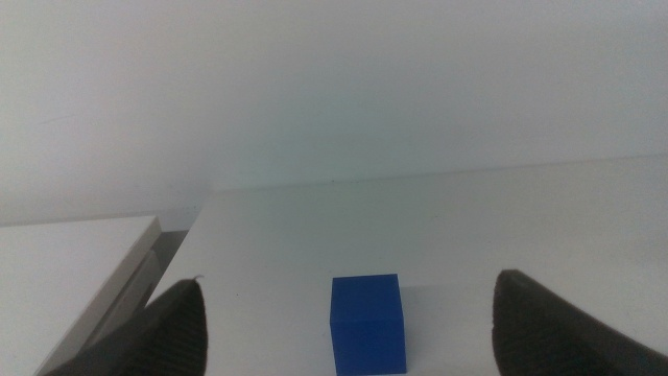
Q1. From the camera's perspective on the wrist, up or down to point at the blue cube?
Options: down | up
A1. down

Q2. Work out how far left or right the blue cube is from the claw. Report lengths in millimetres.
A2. 18 millimetres right

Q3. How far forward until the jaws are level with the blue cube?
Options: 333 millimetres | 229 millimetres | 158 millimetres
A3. 158 millimetres

